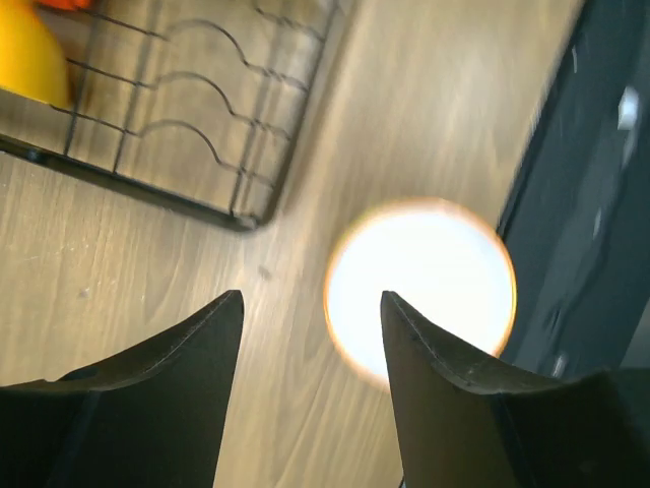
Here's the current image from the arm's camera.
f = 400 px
Input: please estimate depth for point (441, 271)
I need it in cm. Reply in plain English.
Output: The camera is 22.5 centimetres from point (441, 271).
Input: Next: depth of point (178, 299) minus depth of point (518, 415). I need it in cm. Reply in plain English.
Output: 28.0 centimetres, approximately.
Input: Check which of point (29, 34) and point (276, 191) is farther from the camera. Reply in plain English.
Output: Point (276, 191) is further away.
Input: What's the distance to point (432, 165) from the camera position? I need it in cm. Reply in plain English.
Output: I'd say 30.7 centimetres.
Input: How much distance separates the camera from point (410, 108)? I need it in cm. Reply in plain English.
Output: Somewhere near 30.1 centimetres.
Input: how far is point (178, 299) from point (518, 415) in real life
I need it in cm. Reply in plain English.
Output: Just about 31.6 centimetres.
